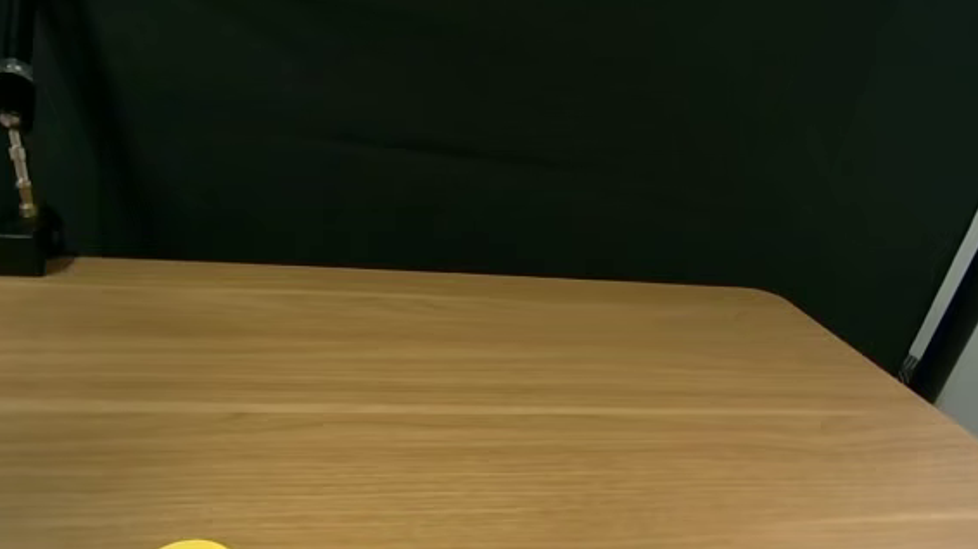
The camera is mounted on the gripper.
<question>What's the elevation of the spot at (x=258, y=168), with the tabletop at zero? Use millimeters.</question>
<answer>66 millimetres.</answer>
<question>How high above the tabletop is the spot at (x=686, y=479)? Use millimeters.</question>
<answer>0 millimetres.</answer>
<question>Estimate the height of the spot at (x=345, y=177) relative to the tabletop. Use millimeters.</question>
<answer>63 millimetres.</answer>
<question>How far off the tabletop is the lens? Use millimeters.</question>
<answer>235 millimetres.</answer>
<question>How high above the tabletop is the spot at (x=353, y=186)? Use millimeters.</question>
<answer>55 millimetres.</answer>
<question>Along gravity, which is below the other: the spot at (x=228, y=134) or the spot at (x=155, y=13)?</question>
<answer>The spot at (x=228, y=134).</answer>
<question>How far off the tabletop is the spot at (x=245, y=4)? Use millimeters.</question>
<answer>206 millimetres.</answer>
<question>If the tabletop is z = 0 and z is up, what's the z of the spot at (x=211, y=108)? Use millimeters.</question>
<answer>118 millimetres.</answer>
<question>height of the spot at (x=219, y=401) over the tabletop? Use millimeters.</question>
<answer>0 millimetres.</answer>
